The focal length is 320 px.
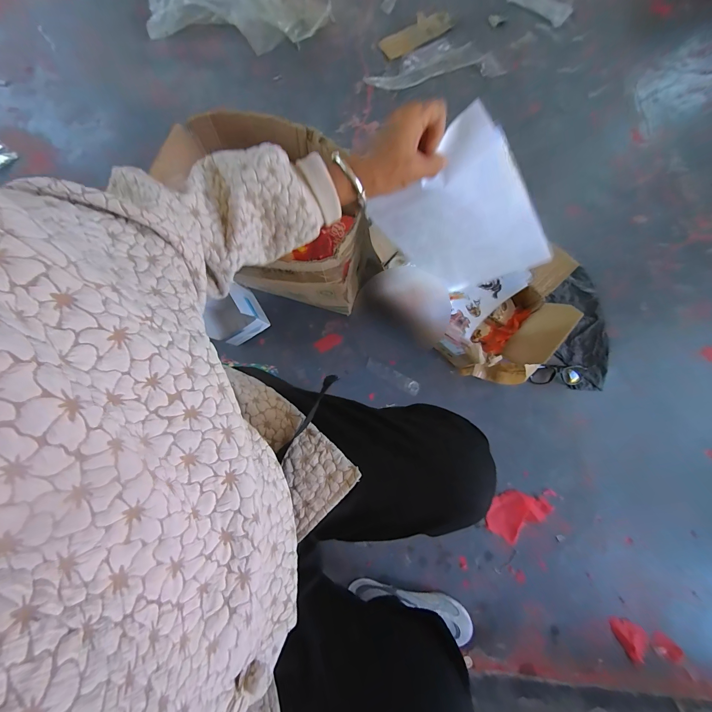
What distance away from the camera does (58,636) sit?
117mm

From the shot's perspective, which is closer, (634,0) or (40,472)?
(40,472)

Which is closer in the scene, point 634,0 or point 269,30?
point 269,30

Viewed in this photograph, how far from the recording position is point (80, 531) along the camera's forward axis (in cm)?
14.2

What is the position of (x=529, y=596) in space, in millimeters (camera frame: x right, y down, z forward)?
(361, 500, 673)

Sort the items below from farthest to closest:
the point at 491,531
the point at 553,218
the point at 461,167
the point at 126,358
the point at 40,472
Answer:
the point at 553,218, the point at 491,531, the point at 461,167, the point at 126,358, the point at 40,472

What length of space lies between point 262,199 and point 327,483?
27.3 cm

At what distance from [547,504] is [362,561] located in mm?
425

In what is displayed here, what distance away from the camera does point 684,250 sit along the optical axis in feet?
2.83

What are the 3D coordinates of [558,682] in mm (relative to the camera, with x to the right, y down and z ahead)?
(397, 639, 633)

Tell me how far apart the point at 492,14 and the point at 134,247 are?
1.42m

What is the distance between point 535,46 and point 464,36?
230mm

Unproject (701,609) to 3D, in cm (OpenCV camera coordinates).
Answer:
(73.1, 53.7, 68.5)

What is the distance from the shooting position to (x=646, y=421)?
74.9 centimetres

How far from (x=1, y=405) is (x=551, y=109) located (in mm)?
1311

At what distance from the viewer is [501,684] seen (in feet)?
2.06

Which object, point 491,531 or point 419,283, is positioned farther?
point 491,531

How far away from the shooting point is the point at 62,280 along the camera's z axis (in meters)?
0.15

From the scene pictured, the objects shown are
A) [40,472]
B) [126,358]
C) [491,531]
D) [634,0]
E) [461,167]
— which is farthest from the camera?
[634,0]

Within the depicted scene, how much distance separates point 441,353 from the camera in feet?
2.47

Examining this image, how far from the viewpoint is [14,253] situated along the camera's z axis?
0.14m

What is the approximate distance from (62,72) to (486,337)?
1.33 meters

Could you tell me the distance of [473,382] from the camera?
0.77m
